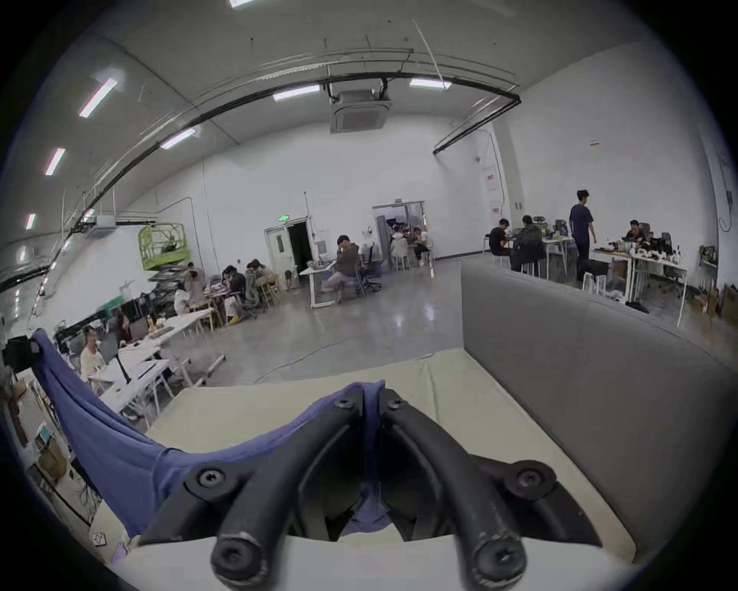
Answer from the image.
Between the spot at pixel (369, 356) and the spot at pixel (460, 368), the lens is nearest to the spot at pixel (460, 368).
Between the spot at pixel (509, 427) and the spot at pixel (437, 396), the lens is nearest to the spot at pixel (509, 427).
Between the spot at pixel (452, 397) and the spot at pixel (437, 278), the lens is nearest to the spot at pixel (452, 397).
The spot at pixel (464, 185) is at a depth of 652.7 centimetres.
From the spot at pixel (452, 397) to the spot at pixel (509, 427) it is 29.7 centimetres.
